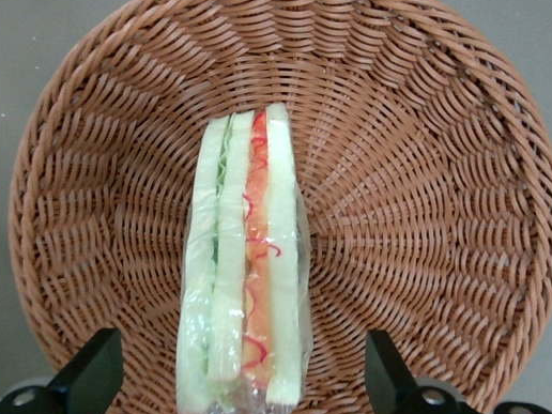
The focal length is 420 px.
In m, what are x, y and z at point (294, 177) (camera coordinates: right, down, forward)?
(0.009, -0.014, 0.199)

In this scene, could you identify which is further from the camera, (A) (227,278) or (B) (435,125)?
(B) (435,125)

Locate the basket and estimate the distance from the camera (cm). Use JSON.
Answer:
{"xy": [435, 199], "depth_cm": 25.1}

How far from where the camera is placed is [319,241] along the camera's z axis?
0.842ft

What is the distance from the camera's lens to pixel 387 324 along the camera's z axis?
0.874 ft

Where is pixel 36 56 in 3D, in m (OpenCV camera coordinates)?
(-0.149, -0.094, 0.257)

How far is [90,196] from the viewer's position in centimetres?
25.0

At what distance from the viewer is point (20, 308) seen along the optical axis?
290 millimetres

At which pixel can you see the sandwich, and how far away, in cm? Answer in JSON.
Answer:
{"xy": [245, 274], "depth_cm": 17.2}

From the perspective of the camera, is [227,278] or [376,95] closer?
[227,278]

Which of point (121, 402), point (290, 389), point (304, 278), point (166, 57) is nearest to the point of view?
point (290, 389)

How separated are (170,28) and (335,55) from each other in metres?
0.092

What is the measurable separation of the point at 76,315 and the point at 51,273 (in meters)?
0.030

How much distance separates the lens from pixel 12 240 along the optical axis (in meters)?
0.225

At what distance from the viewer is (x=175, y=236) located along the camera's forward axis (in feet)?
0.858

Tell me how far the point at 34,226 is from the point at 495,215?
255mm

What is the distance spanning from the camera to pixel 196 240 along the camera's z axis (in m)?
0.187

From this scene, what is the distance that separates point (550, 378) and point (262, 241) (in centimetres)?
24.7

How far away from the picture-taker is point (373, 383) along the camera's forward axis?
5.26 inches
